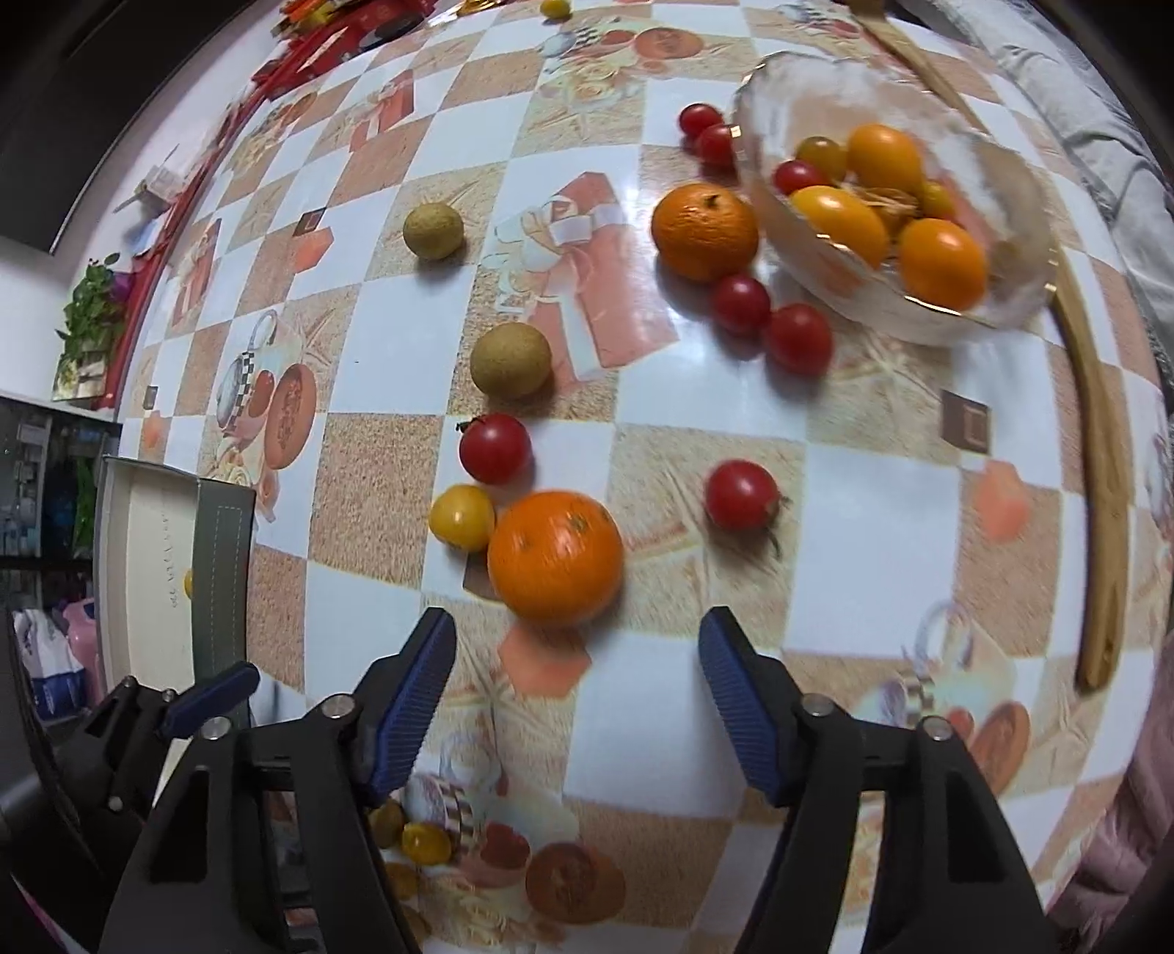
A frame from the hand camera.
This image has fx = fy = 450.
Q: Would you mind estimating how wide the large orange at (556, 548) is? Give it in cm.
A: 3.7
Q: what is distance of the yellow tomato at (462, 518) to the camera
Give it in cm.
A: 14.0
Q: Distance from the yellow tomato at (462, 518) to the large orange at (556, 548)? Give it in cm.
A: 3.9
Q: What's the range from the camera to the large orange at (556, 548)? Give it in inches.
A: 4.6
